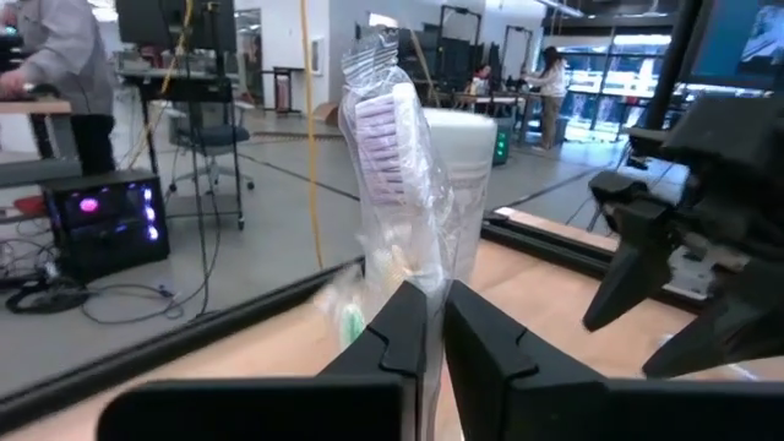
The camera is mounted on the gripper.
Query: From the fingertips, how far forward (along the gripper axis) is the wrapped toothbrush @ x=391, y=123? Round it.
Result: 2 cm
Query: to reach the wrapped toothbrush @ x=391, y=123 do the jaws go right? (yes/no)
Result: No
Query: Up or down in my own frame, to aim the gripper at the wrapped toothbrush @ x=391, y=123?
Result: Up
